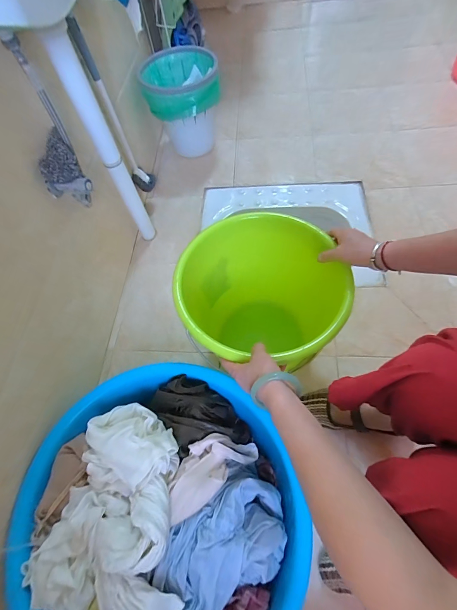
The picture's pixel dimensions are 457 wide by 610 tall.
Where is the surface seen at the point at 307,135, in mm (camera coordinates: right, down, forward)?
(304, -653, 1149)

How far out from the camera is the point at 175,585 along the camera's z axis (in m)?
0.445

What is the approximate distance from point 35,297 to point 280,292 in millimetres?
551

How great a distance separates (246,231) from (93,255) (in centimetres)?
40.9

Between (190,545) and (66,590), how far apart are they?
203 millimetres

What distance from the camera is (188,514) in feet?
1.539

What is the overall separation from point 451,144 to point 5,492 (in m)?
1.587

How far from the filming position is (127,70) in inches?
37.10

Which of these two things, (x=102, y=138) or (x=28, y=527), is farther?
(x=102, y=138)

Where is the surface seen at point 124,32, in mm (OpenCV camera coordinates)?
(-299, -783, 856)

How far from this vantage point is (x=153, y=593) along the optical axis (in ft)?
1.376

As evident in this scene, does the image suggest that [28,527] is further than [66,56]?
No

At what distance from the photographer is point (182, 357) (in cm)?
79.8

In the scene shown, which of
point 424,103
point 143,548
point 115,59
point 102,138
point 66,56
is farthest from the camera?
point 424,103

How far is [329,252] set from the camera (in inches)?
21.17

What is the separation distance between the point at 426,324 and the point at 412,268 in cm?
42.1

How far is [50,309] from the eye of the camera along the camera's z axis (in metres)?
0.617

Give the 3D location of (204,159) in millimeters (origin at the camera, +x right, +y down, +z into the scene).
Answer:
(-89, -539, 1102)

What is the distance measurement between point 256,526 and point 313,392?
12.10 inches

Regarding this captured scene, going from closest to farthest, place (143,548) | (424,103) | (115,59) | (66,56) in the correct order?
1. (143,548)
2. (66,56)
3. (115,59)
4. (424,103)

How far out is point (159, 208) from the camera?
3.489 ft

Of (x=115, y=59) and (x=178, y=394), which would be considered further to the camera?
(x=115, y=59)

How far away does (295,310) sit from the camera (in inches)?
32.42
